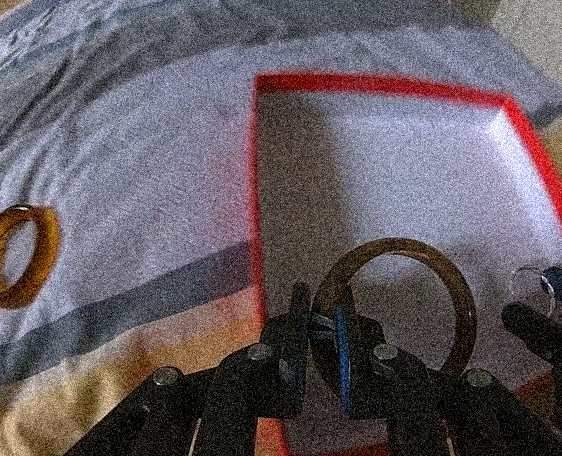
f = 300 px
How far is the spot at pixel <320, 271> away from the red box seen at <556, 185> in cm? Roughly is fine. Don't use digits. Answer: eighteen centimetres
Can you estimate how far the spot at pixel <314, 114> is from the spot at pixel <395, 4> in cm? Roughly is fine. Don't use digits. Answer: thirty-five centimetres
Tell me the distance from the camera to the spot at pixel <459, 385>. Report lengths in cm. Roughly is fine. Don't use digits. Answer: six centimetres
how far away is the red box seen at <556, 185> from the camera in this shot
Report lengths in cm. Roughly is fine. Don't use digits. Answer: fifteen centimetres
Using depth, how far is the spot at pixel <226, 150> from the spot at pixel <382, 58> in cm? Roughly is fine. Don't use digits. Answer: nineteen centimetres
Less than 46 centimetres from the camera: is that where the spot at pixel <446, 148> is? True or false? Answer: true
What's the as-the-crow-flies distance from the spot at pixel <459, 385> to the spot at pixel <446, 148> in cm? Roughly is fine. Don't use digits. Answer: nineteen centimetres
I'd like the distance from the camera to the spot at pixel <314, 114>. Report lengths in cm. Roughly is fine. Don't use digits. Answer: twenty centimetres
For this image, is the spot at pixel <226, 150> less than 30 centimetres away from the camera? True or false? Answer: true
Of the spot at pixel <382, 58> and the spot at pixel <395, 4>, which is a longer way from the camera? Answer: the spot at pixel <395, 4>
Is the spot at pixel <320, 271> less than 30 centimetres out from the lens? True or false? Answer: true
